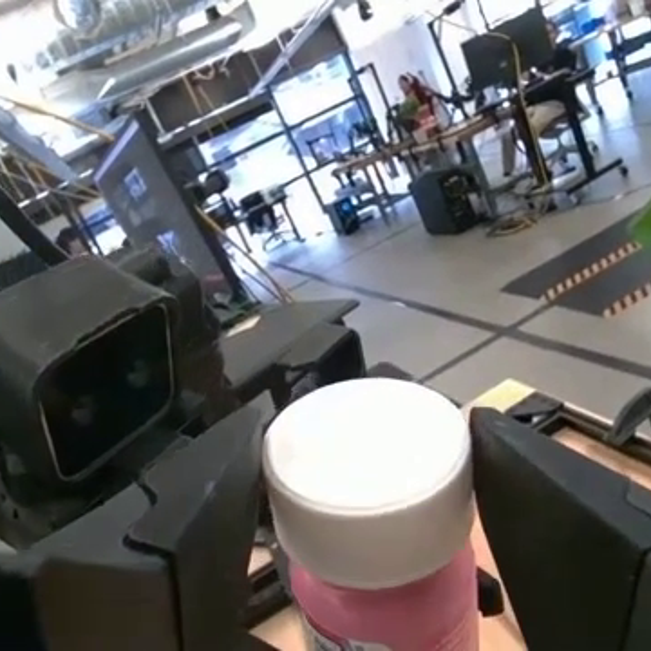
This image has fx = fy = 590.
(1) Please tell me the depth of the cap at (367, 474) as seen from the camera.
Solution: 0.094 metres
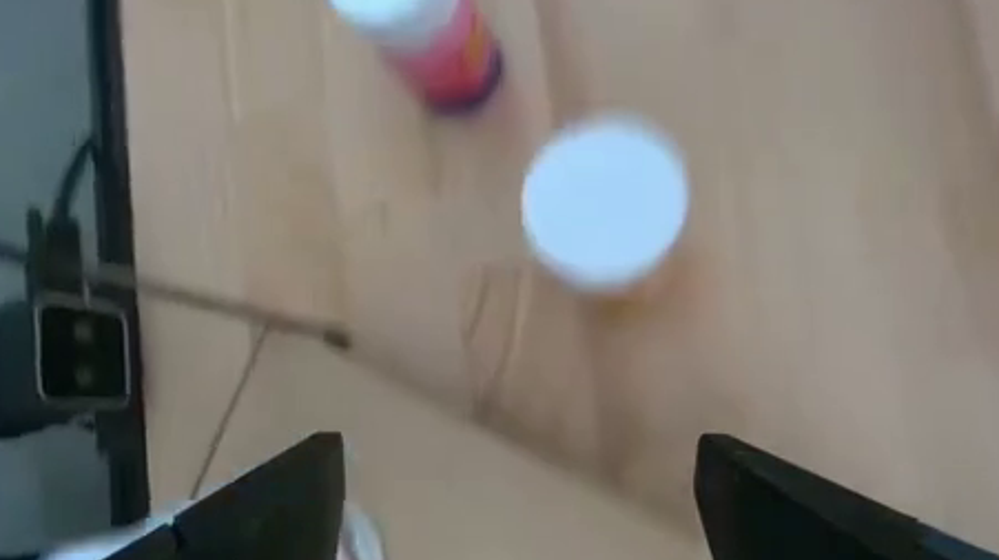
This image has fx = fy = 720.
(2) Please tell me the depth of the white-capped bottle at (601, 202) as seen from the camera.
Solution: 0.195 metres
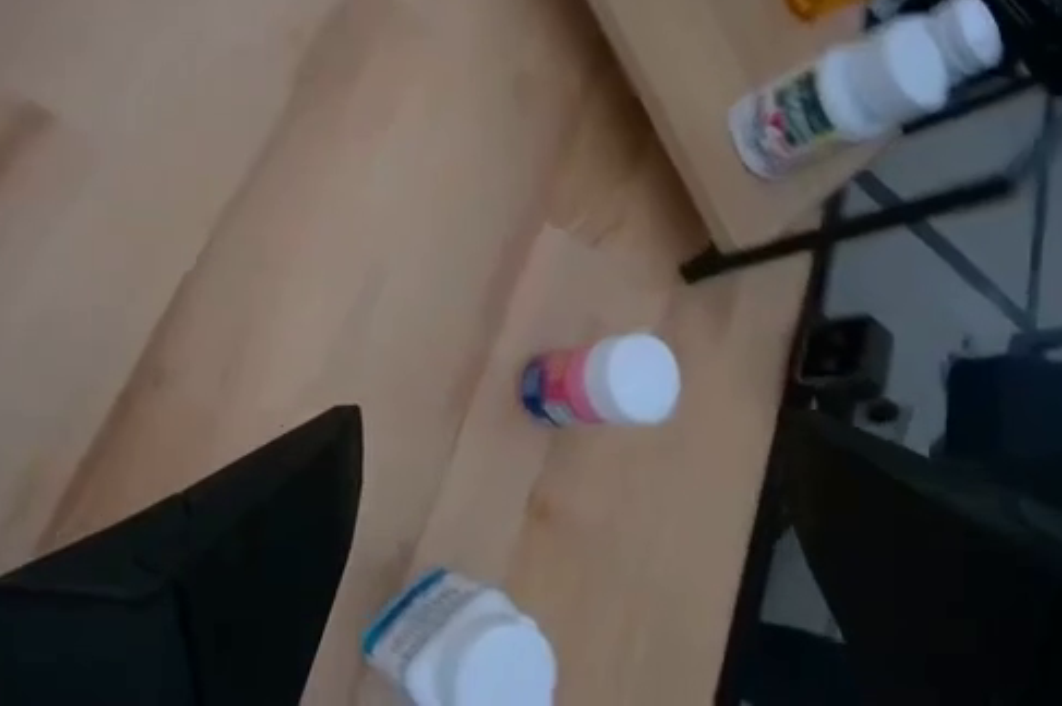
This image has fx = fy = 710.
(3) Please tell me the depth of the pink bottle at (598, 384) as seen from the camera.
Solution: 0.298 metres
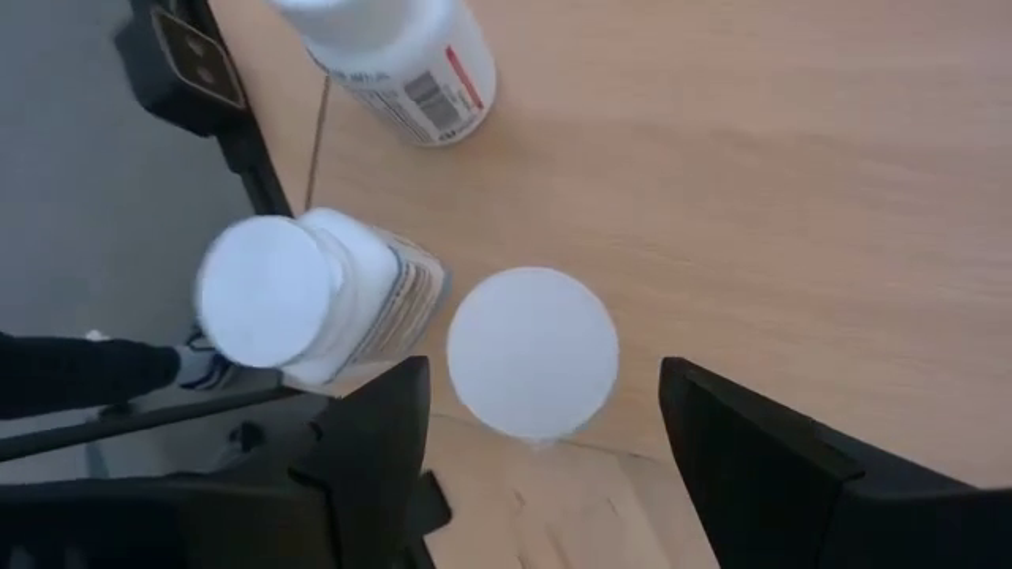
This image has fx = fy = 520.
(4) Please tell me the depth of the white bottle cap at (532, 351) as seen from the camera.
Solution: 0.129 metres
